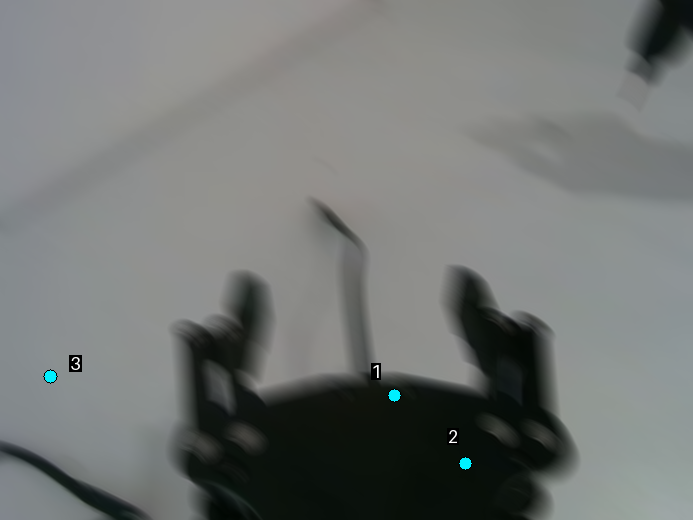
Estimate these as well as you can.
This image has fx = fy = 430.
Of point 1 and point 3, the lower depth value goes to point 1.
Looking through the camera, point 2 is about 9.5 cm away.
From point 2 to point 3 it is 39.2 cm.
